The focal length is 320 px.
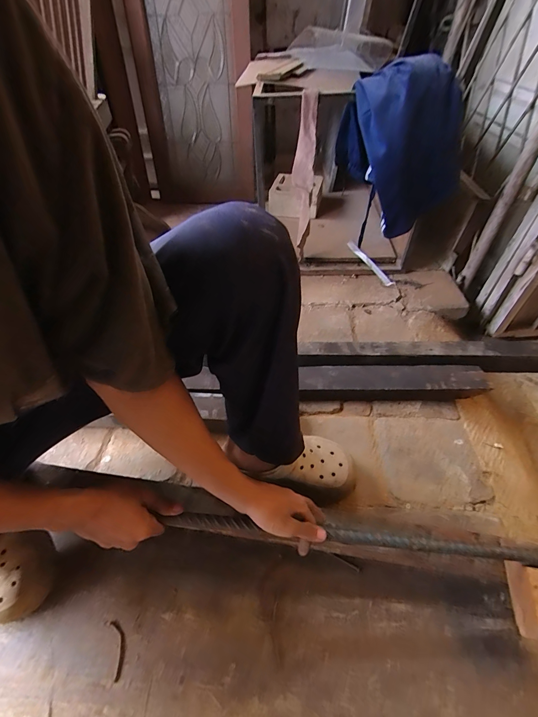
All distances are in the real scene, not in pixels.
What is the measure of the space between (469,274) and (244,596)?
1.135 metres

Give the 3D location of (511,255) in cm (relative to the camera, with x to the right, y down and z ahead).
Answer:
(72.4, -30.8, 94.5)

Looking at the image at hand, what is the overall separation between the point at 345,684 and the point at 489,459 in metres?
0.507

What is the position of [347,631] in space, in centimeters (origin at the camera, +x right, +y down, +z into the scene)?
(12.2, 42.3, 48.9)

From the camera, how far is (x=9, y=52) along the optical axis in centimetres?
13.9

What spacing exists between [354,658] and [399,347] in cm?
60.3

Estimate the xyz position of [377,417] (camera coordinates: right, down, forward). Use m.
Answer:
(0.259, 0.141, 0.754)

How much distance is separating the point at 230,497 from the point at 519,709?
502 mm

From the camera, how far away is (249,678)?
45.7 cm

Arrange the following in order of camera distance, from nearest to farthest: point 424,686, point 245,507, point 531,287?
point 245,507 → point 424,686 → point 531,287

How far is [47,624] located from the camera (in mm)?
502

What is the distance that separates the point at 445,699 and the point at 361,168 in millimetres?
1071

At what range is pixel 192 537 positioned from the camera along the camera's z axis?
573 millimetres

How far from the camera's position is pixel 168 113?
143.7 centimetres

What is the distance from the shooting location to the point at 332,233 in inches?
49.98

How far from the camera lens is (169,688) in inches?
17.76

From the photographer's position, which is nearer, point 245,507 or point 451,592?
point 245,507

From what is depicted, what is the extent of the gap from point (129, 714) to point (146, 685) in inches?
1.23

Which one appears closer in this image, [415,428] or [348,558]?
[348,558]

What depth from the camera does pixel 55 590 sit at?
1.742ft

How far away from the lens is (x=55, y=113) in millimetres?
159

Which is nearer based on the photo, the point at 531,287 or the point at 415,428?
the point at 415,428

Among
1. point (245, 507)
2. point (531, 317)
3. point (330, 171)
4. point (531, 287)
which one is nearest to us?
point (245, 507)
